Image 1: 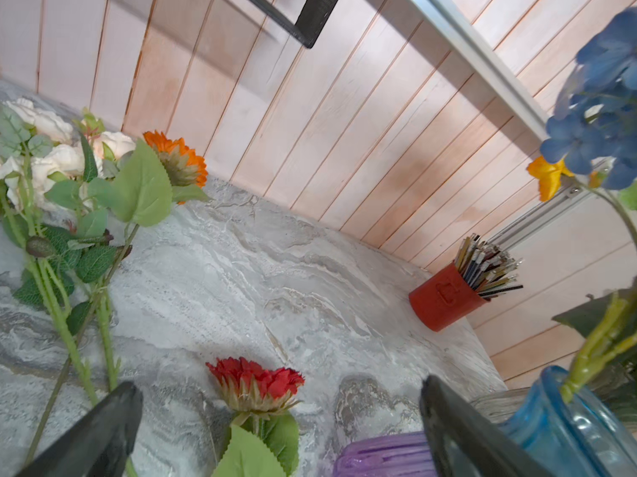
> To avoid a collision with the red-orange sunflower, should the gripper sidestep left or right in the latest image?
Right
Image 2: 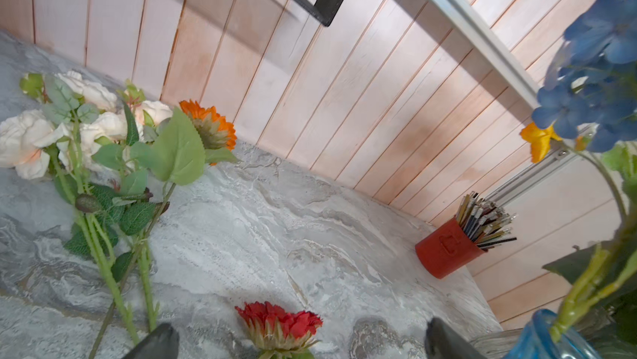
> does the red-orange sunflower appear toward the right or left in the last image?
Left
